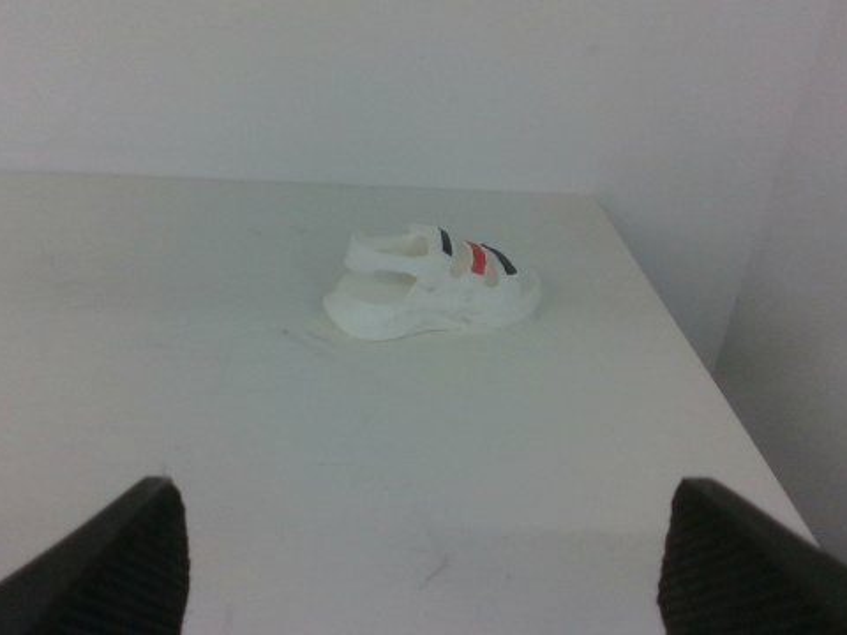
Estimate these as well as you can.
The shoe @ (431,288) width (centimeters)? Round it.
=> The shoe @ (431,288): about 6 cm.
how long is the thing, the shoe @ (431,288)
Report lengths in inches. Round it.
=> 4 in.
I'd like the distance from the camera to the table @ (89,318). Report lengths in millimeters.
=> Roughly 454 mm from the viewpoint.
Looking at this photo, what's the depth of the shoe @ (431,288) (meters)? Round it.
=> Somewhere near 0.45 m.
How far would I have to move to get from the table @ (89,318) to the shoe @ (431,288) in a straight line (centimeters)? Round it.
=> Roughly 19 cm.
